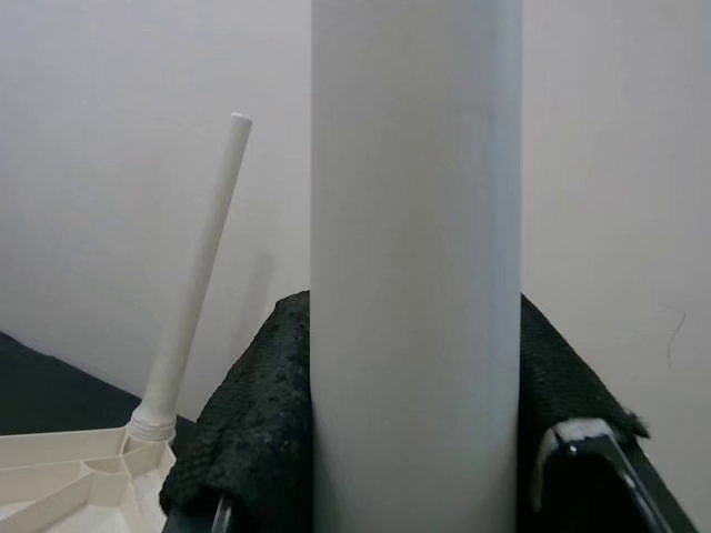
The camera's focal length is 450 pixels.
(1) How far from the white leg at (418, 268) is the spot at (346, 208) (millimeters)? Answer in JSON.
Solution: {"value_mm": 13}
(2) please estimate depth for the white leg at (418, 268)
(Unit: millimeters) Answer in JSON.
Solution: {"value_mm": 59}
(3) distance from the spot at (536, 325) to the spot at (514, 442) (millimeters)? Answer in JSON.
Solution: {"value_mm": 18}
(4) At what distance from the camera does the spot at (20, 495) appear (millimeters)? Answer in JSON.
Solution: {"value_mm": 400}
(5) How much distance separates the camera from the spot at (346, 365) (millimeters)? Answer in JSON.
Solution: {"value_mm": 62}
